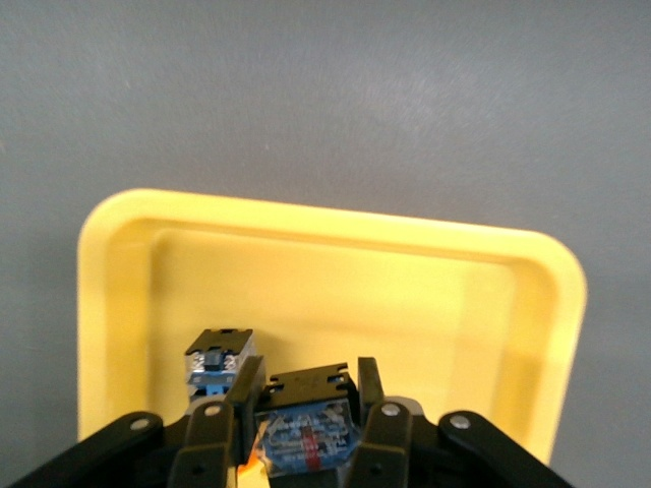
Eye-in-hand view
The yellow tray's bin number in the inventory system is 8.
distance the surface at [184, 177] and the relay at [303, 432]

About 15.8 cm apart.

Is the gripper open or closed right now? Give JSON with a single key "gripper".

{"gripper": "open"}

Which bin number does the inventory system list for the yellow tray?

The yellow tray is listed as bin number 8.

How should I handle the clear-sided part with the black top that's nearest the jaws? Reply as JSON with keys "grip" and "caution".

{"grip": "hold it by opposite sides with light, even force", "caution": "avoid crushing or scratching the clear housing"}

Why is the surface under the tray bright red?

It isn't red, the surface under the tray is grey.

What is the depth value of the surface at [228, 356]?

20.4 cm or so.

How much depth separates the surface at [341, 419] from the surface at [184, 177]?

Looks like 9.6 cm.

